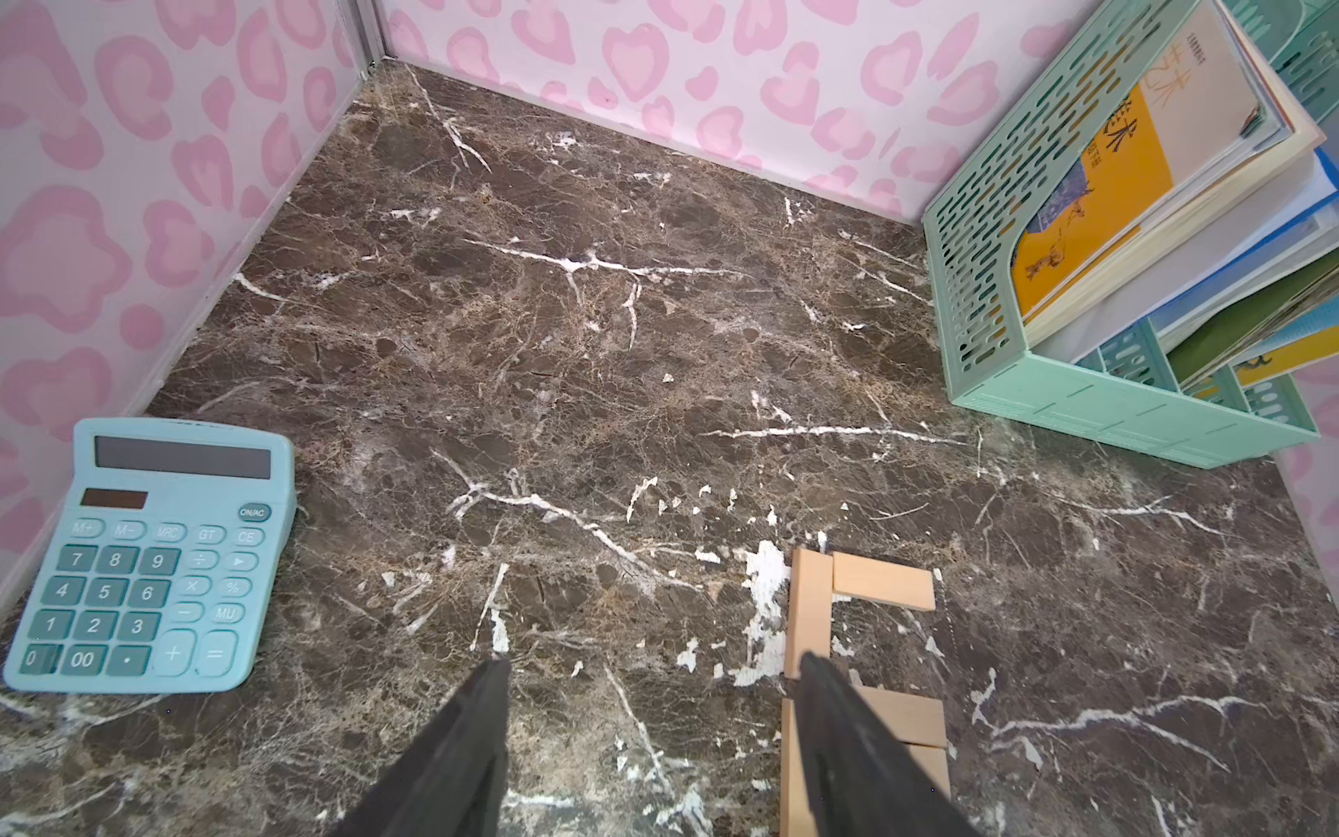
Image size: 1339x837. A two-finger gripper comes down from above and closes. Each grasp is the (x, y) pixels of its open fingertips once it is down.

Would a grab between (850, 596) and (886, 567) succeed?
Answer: No

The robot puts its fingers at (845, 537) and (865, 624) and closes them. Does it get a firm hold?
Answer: Yes

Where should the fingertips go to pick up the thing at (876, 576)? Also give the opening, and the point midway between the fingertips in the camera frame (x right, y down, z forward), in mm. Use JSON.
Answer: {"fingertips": [[853, 544], [860, 614]], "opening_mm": 52, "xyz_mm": [166, 123, 383]}

